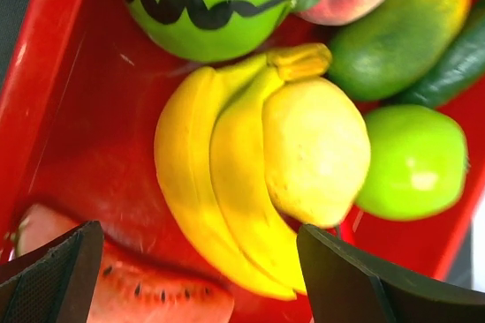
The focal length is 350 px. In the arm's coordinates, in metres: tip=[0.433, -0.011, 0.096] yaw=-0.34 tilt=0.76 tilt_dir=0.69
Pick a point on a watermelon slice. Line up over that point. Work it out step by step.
Watermelon slice: at (156, 319)
Where the gripper would land: (169, 212)
Gap right in the picture ≈ -0.005 m
Gap up in the picture ≈ -0.070 m
Picture right, in the arm's axes = (cos(yaw), sin(yaw)) = (cos(-0.34), sin(-0.34)) = (0.943, -0.333)
Picture up, in the arm's axes = (-sin(yaw), cos(yaw)) = (0.333, 0.943)
Move = gap right * picture right + gap up * picture up = -0.005 * (0.943, -0.333) + (-0.070) * (0.333, 0.943) = (-0.028, -0.064) m
New position = tip + move = (0.433, -0.011) + (-0.028, -0.064) = (0.405, -0.075) m
Length of the move = sqrt((-0.028)^2 + (-0.064)^2) = 0.070 m
Lined up before the move (within 0.02 m)? 0.070 >= 0.02, so no
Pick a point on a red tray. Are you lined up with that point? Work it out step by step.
Red tray: at (89, 84)
Where the gripper would land: (169, 212)
Gap right in the picture ≈ -0.029 m
Gap up in the picture ≈ 0.065 m
Picture right, in the arm's axes = (cos(yaw), sin(yaw)) = (cos(-0.34), sin(-0.34)) = (0.943, -0.333)
Picture up, in the arm's axes = (-sin(yaw), cos(yaw)) = (0.333, 0.943)
Move = gap right * picture right + gap up * picture up = -0.029 * (0.943, -0.333) + 0.065 * (0.333, 0.943) = (-0.006, 0.071) m
New position = tip + move = (0.433, -0.011) + (-0.006, 0.071) = (0.427, 0.060) m
Length of the move = sqrt((-0.006)^2 + 0.071^2) = 0.071 m
Lined up (within 0.02 m)? 0.071 >= 0.02, so no
